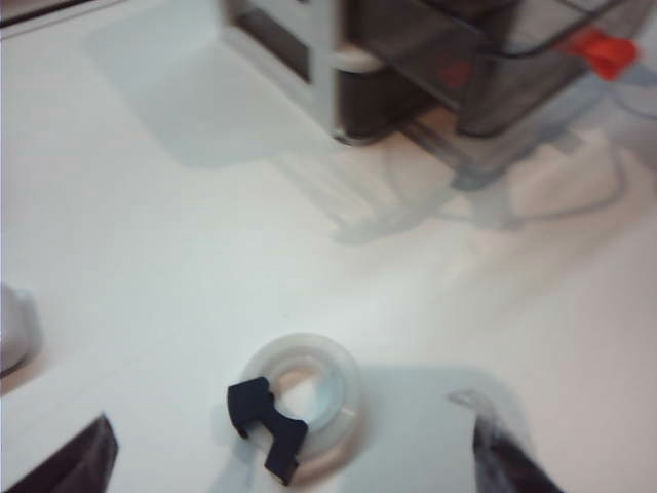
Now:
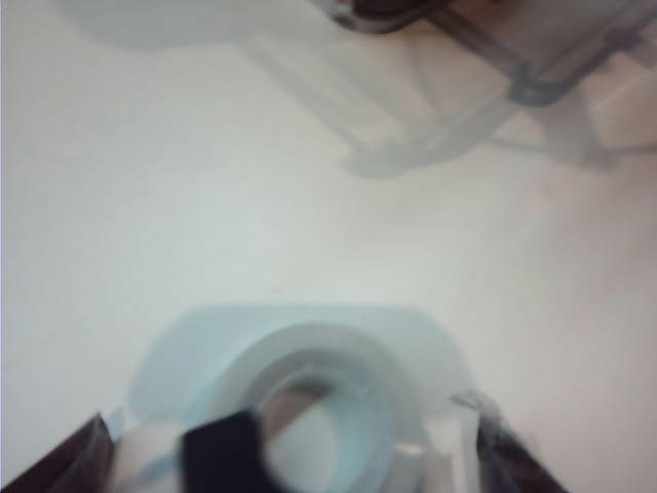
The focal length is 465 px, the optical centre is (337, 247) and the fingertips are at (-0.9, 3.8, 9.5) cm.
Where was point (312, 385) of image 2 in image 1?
[303, 368]
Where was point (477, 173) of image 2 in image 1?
[423, 239]
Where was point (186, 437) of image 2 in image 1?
[230, 387]
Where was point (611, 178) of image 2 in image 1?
[521, 237]
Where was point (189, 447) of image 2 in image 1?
[231, 393]
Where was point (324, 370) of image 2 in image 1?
[308, 359]
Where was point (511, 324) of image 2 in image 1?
[436, 336]
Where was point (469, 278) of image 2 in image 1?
[412, 308]
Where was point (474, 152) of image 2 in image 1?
[424, 224]
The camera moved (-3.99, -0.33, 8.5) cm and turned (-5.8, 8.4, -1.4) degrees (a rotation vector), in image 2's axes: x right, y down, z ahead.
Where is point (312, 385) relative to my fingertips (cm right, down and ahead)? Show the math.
Match in image 1: (303, 368)
Lens distortion: small
Corrected for the turn = (303, 368) rotated by (5.8, -8.4, 1.4) degrees = (232, 319)
Shift in x = 232 - 312 = -80 px
Pixels from centre = 232 - 337 = -105 px
Depth = (focal length * move right - pixels from centre * move ahead) / shift = (465 * (-3.99) - (-105) * 8.5) / (-80) = (-1855.35 - (-892.5)) / (-80) = -962.85 / (-80) = 12.0 cm
Right of the camera = (x - centre x) * depth / focal length = (312 - 337) * 12.0 / 465 = -0.6 cm
Down from the camera = (y - centre y) * depth / focal length = (385 - 247) * 12.0 / 465 = 3.6 cm
From the fingertips = (right, down, depth) - fingertips = (-0.6, 3.6, 12.0) - (-0.9, 3.8, 9.5) = (0.3, -0.2, 2.5) cm
Between the fingers? no
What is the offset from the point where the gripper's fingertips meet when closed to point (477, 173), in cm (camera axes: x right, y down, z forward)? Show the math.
Match in image 1: (423, 239)
Lens distortion: small
Corrected for the turn = (423, 239) rotated by (5.8, -8.4, 1.4) degrees = (355, 193)
Shift in x = 355 - 477 = -122 px
Pixels from centre = 355 - 337 = 18 px
Depth = (focal length * move right - pixels from centre * move ahead) / shift = (465 * (-3.99) - 18 * 8.5) / (-122) = (-1855.35 - 153) / (-122) = -2008.35 / (-122) = 16.5 cm
Right of the camera = (x - centre x) * depth / focal length = (477 - 337) * 16.5 / 465 = 5.0 cm
Down from the camera = (y - centre y) * depth / focal length = (173 - 247) * 16.5 / 465 = -2.6 cm
From the fingertips = (right, down, depth) - fingertips = (5.0, -2.6, 16.5) - (-0.9, 3.8, 9.5) = (5.9, -6.4, 7.0) cm
Between the fingers? no
